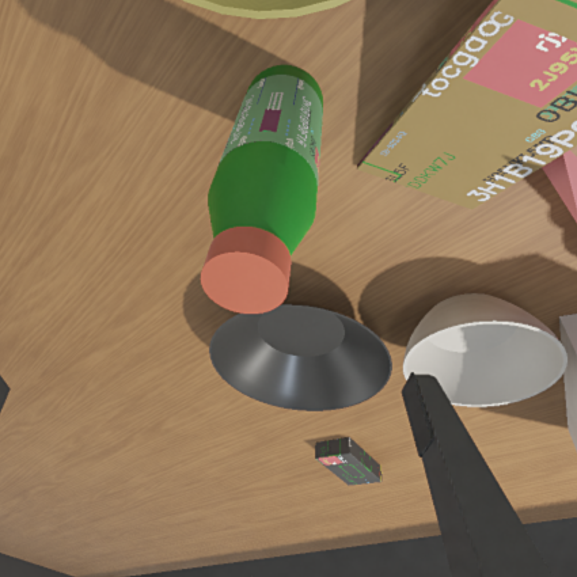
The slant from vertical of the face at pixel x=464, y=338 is 90°.
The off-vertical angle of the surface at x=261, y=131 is 0°.
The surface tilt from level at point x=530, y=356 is 63°.
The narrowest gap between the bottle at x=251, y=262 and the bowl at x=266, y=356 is 0.109 m.
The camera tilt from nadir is 47°.
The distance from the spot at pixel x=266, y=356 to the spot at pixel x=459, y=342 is 0.166 m.
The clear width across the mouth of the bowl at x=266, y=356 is 0.146 m.
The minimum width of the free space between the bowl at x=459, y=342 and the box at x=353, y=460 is 0.182 m.
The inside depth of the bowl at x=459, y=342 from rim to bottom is 0.038 m.
